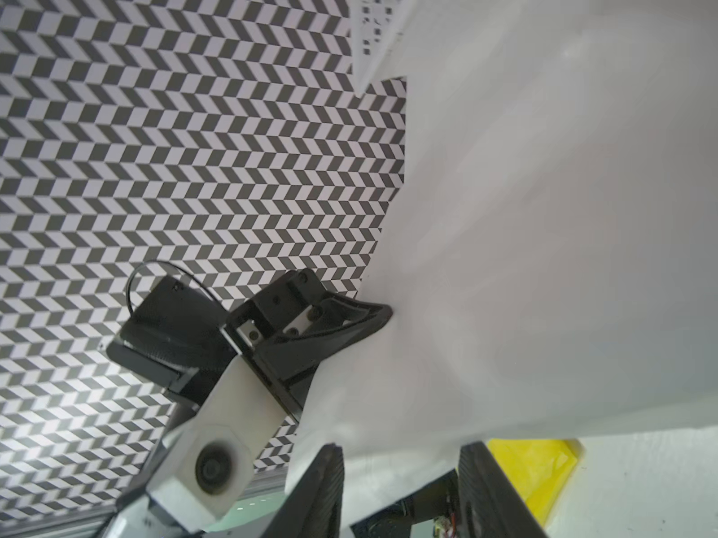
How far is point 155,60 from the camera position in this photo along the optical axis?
18.50 inches

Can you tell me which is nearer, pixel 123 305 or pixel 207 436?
pixel 207 436

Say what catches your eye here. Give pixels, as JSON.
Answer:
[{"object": "raincoat", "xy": [580, 232]}]

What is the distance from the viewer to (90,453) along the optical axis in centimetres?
61.9

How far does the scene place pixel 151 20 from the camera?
1.488ft

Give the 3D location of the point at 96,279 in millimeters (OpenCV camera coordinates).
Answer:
(-461, 17, 539)

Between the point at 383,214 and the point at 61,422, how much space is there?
740mm

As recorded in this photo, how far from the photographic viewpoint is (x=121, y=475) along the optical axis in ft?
2.141

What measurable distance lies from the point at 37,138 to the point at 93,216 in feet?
0.389

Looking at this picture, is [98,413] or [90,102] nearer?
[90,102]

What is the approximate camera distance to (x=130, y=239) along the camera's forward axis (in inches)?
21.01

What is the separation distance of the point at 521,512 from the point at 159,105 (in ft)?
2.050

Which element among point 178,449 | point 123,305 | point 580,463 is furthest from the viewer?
point 123,305

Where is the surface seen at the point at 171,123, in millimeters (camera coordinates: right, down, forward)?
(-306, -221, 502)

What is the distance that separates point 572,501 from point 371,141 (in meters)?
0.566

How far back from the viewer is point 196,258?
1.885 ft

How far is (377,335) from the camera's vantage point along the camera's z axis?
0.542ft

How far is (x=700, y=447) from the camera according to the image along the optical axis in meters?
0.141
